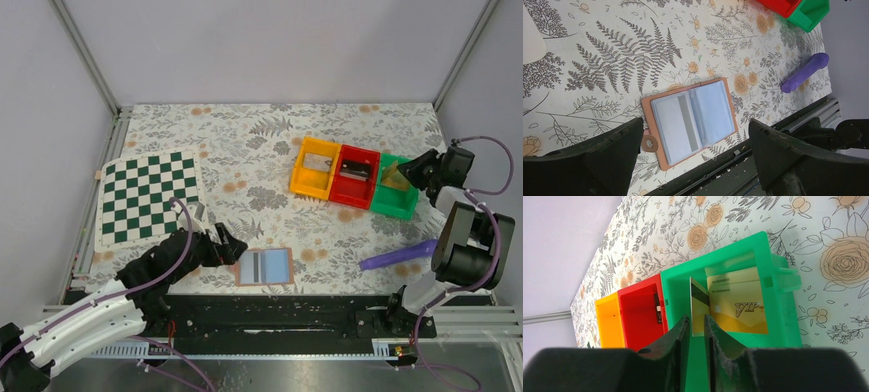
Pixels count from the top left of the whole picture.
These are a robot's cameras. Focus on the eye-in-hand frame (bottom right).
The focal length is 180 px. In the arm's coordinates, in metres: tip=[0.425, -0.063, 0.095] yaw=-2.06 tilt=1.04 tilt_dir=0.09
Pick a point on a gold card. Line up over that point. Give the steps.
Gold card: pixel (739, 302)
Spot straight below the gripper: (736, 309)
Gap right in the picture ≈ 0.003 m
Gap up in the picture ≈ 0.009 m
Picture right, in the arm's axes = (cos(yaw), sin(yaw)) = (cos(-2.06), sin(-2.06)) = (-0.470, -0.883)
Picture up, in the arm's axes = (-sin(yaw), cos(yaw)) = (0.883, -0.470)
Move = gap right × picture right + gap up × picture up = 0.003 × (-0.470, -0.883) + 0.009 × (0.883, -0.470) = (0.007, -0.007) m
Target = tip + move = (0.425, -0.063) + (0.007, -0.007) = (0.432, -0.070) m
Length of the move = √(0.007² + (-0.007)²) = 0.010 m
Already lined up (within 0.02 m)? 0.010 < 0.02, so yes
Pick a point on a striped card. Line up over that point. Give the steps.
Striped card: pixel (698, 302)
Spot straight below the gripper: (736, 309)
Gap right in the picture ≈ -0.021 m
Gap up in the picture ≈ 0.010 m
Picture right, in the arm's axes = (cos(yaw), sin(yaw)) = (cos(-2.06), sin(-2.06)) = (-0.470, -0.883)
Picture up, in the arm's axes = (-sin(yaw), cos(yaw)) = (0.883, -0.470)
Move = gap right × picture right + gap up × picture up = -0.021 × (-0.470, -0.883) + 0.010 × (0.883, -0.470) = (0.019, 0.014) m
Target = tip + move = (0.425, -0.063) + (0.019, 0.014) = (0.444, -0.049) m
Length of the move = √(0.019² + 0.014²) = 0.024 m
Already lined up (within 0.02 m)? 0.024 ≥ 0.02, so no
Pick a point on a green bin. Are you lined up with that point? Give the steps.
Green bin: pixel (784, 330)
Spot straight below the gripper: (736, 309)
Gap right in the picture ≈ 0.065 m
Gap up in the picture ≈ -0.003 m
Picture right, in the arm's axes = (cos(yaw), sin(yaw)) = (cos(-2.06), sin(-2.06)) = (-0.470, -0.883)
Picture up, in the arm's axes = (-sin(yaw), cos(yaw)) = (0.883, -0.470)
Move = gap right × picture right + gap up × picture up = 0.065 × (-0.470, -0.883) + (-0.003) × (0.883, -0.470) = (-0.033, -0.056) m
Target = tip + move = (0.425, -0.063) + (-0.033, -0.056) = (0.392, -0.119) m
Length of the move = √((-0.033)² + (-0.056)²) = 0.065 m
Lined up (within 0.02 m)? 0.065 ≥ 0.02, so no
